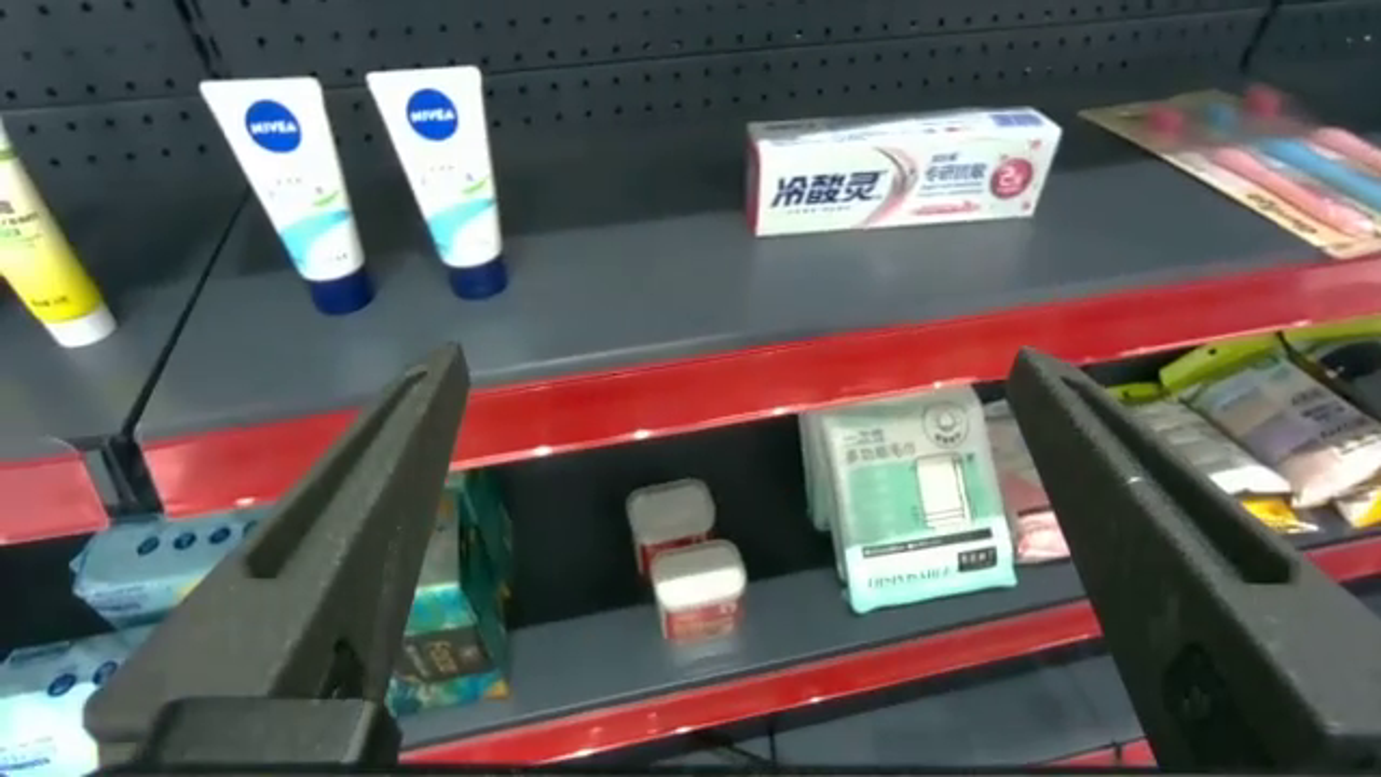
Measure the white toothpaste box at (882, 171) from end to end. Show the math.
Real size ≈ 18.7 cm
Edges: (749, 180), (1050, 161)
Apparent size = √((1050 − 749)² + (180 − 161)²) = 302 px
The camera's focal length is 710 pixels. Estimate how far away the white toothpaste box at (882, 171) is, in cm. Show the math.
Distance from the camera = focal length × real size / apparent size = 710 × 18.7 / 302 = 44.0 cm
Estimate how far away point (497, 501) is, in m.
0.723
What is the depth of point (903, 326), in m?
0.378
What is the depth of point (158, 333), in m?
0.398
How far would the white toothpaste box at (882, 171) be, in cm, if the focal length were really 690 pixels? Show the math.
Distance from the camera = focal length × real size / apparent size = 690 × 18.7 / 302 = 42.7 cm
